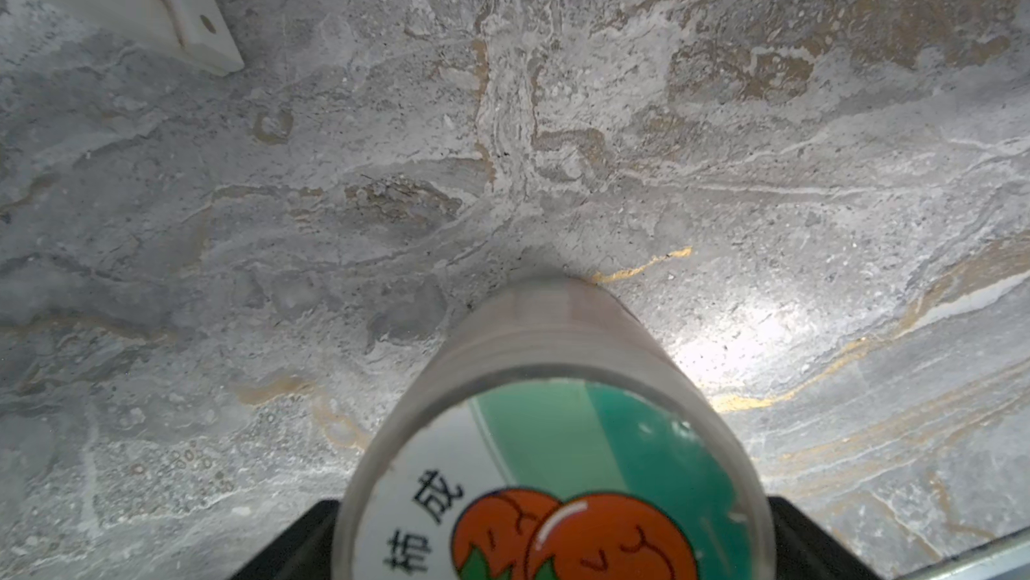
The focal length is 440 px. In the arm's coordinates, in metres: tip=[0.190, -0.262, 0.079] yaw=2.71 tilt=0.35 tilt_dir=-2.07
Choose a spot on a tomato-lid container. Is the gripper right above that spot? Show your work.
Tomato-lid container: at (555, 537)
Spot straight below the gripper: (552, 526)
Gap right in the image ~ 0.000 m
Gap up in the image ~ 0.008 m (as if seen from straight overhead; perspective puts the point's pixel below the landing spot)
Image right, in the arm's axes = (cos(yaw), sin(yaw)) = (cos(2.71), sin(2.71)) = (-0.908, 0.418)
Image up, in the arm's axes = (-sin(yaw), cos(yaw)) = (-0.418, -0.908)
Move = gap right * image right + gap up * image up = 0.000 * (-0.908, 0.418) + 0.008 * (-0.418, -0.908) = (-0.003, -0.007) m
New position = tip + move = (0.190, -0.262) + (-0.003, -0.007) = (0.187, -0.269) m
Distance to move = sqrt((-0.003)**2 + (-0.007)**2) = 0.008 m
Lined up (within 0.02 m)? 0.008 < 0.02, so yes
